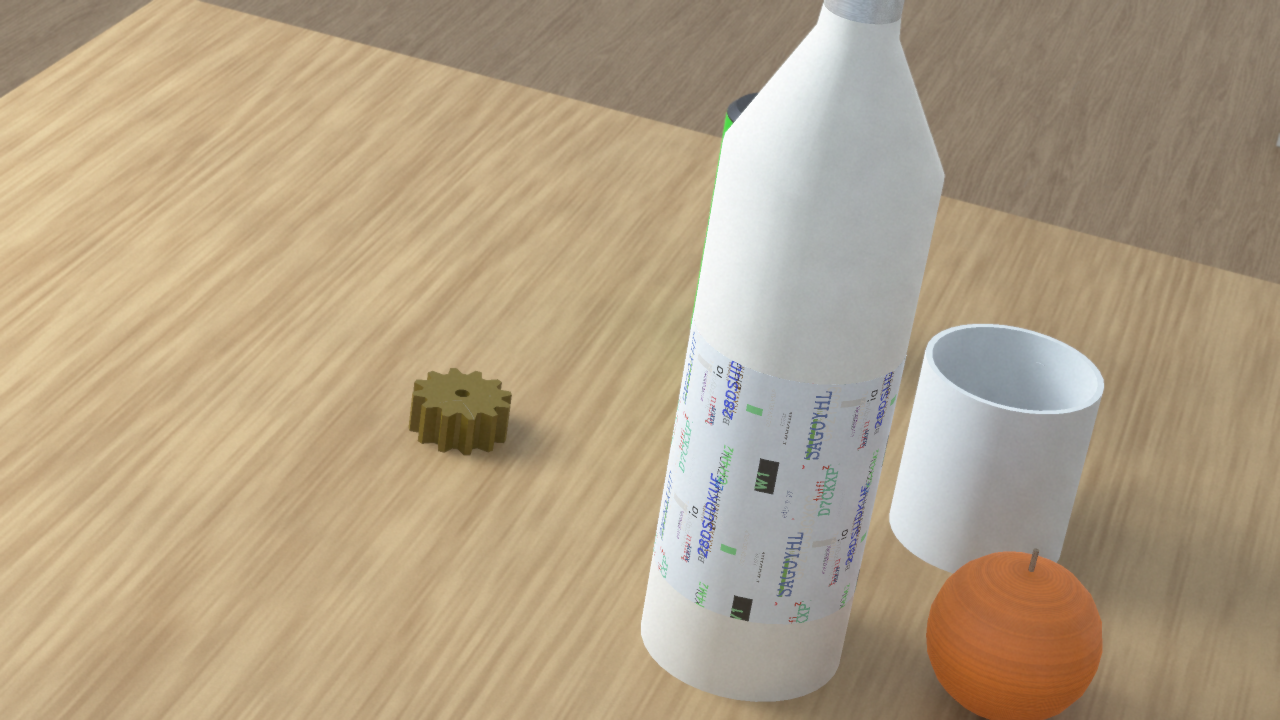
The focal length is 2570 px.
Question: When you look at this picture and think about how far things are from the camera, which would you say is nearer, the mug at (993,451) or the bottle at (794,364)?
Answer: The bottle.

Question: Judging from the image, how far is the surface at (809,565) from the mug at (993,451)? Answer in m.
Answer: 0.145m.

Question: What distance is the surface at (809,565) from the camera at? Answer in m.
Answer: 1.051m.

Question: What depth does the camera see the gear at (460,411) at? Answer in m.
Answer: 1.216m.

Question: How far from the camera would you say the surface at (360,627) is? Answer in m.
Answer: 1.087m.

Question: Can you tell how far the surface at (911,359) is from the camera? Answer in m.
Answer: 1.369m.

Question: What is the depth separation between the surface at (842,98) and the surface at (1190,447), the farther of the two? Answer in m.
Answer: 0.359m.

Question: Could you work out the distance between the gear at (460,411) and the bottle at (794,364)? Answer in m.
Answer: 0.260m.

